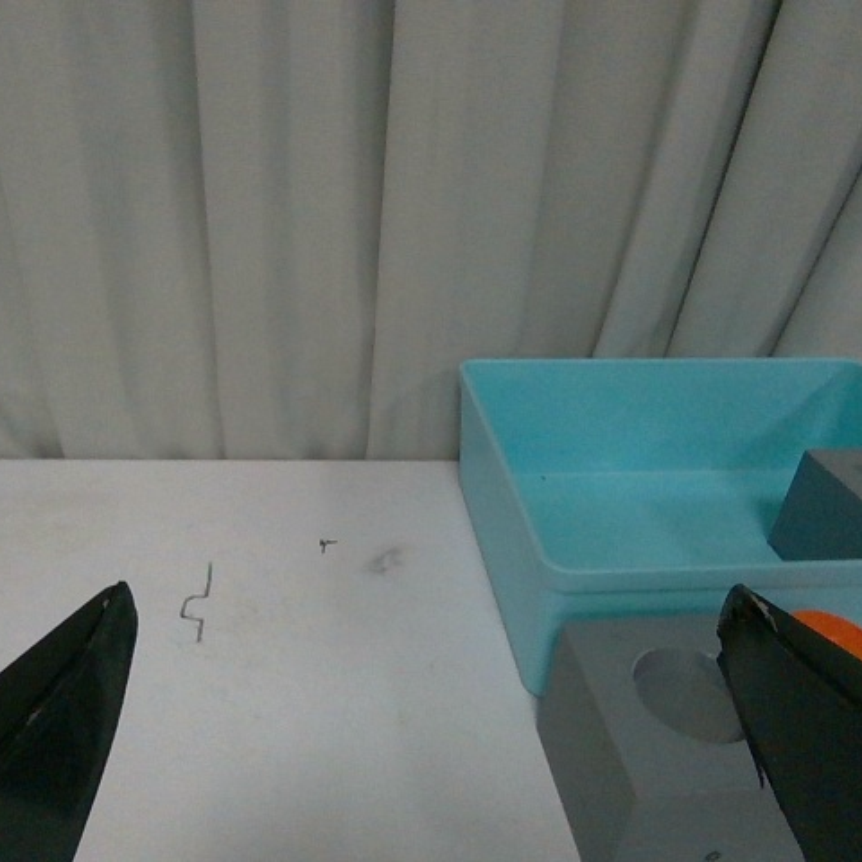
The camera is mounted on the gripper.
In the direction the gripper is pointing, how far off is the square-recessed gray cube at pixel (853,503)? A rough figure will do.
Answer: The forward distance from the fingertips along the gripper's axis to the square-recessed gray cube at pixel (853,503) is 0.27 meters.
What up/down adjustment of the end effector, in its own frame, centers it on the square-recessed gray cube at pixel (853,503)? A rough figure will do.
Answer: The up/down move of the end effector in its own frame that lines it up with the square-recessed gray cube at pixel (853,503) is 0.18 meters down.
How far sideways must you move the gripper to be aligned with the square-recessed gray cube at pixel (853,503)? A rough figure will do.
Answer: Taken left-right from the claw, the square-recessed gray cube at pixel (853,503) is located 0.30 meters right.
